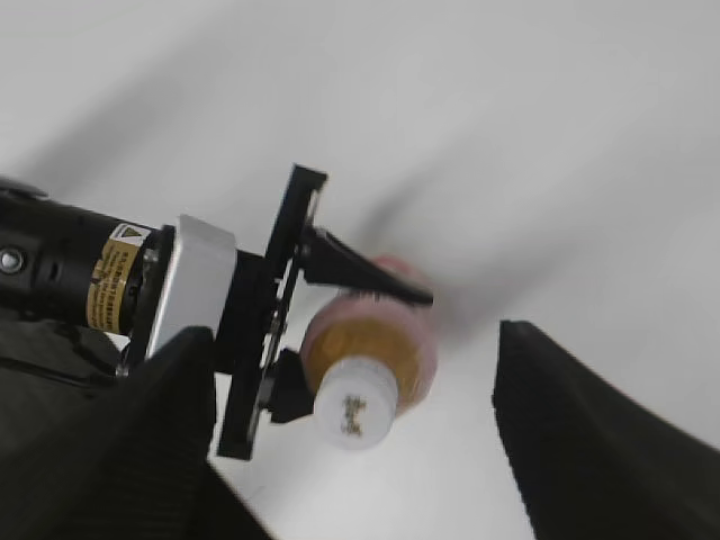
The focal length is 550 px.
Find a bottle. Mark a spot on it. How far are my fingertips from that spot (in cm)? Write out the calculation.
Where the fingertips would meet: at (357, 365), depth ≈ 12.1 cm
Bottle: at (377, 338), depth ≈ 26.0 cm
Ahead = object depth - fingertip depth = 26.0 - 12.1 = 13.9 cm
Right of the fingertips ≈ 0.8 cm
Down from the fingertips ≈ 1.6 cm
Total distance = sqrt(ahead^2 + right^2 + down^2) = sqrt(13.9^2 + 0.8^2 + 1.6^2) = 14.0 cm
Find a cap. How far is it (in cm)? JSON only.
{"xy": [356, 404], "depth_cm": 21.4}
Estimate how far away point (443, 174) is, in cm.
44.2
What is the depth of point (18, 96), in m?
0.527
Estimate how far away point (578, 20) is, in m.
0.450
